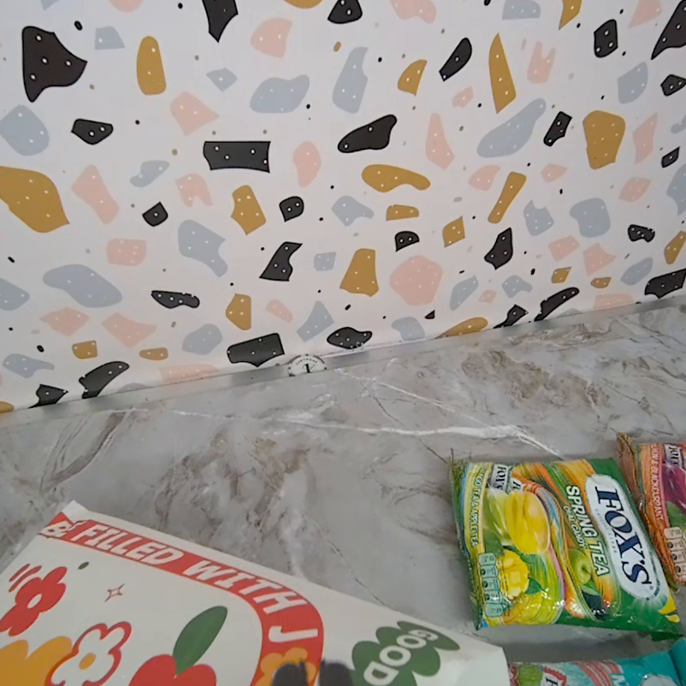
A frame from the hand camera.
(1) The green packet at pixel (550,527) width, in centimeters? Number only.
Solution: 14
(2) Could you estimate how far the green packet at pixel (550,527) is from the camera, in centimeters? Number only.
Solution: 43
